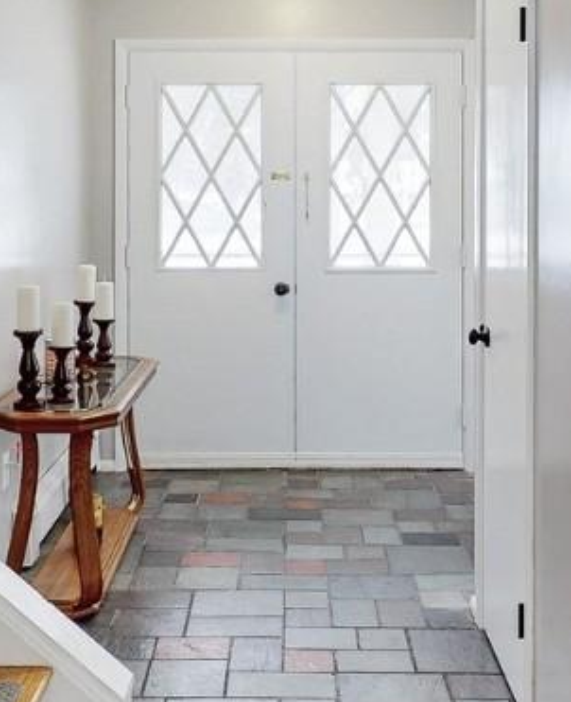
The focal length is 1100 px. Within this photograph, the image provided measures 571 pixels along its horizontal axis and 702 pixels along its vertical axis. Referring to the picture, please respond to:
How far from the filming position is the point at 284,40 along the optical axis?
5168 millimetres

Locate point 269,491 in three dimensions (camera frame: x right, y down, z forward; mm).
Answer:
(-72, 621, 5007)

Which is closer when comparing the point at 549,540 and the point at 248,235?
the point at 549,540

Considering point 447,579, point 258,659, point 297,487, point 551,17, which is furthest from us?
point 297,487

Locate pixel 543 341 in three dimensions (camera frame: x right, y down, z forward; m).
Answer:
(0.58, -0.02, 2.51)

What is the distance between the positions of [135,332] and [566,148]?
11.1 ft

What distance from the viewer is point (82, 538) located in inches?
133

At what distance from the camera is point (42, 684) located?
8.67ft

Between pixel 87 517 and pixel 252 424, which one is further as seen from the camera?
pixel 252 424

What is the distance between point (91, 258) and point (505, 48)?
2.86 meters

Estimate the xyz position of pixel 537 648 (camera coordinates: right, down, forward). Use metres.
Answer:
(0.59, 0.69, 2.64)

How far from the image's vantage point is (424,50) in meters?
5.18

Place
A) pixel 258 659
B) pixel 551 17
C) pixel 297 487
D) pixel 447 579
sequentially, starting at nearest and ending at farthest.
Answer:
pixel 551 17 < pixel 258 659 < pixel 447 579 < pixel 297 487

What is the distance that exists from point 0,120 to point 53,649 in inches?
68.6

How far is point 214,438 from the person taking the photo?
5402mm

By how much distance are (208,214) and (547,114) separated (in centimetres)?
303

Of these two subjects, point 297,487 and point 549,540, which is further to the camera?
point 297,487

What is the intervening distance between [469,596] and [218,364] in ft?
6.76

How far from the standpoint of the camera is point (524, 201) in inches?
105

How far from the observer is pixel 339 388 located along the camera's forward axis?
539 cm

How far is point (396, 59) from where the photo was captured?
17.0 ft

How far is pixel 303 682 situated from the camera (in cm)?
306

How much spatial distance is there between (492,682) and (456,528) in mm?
1426
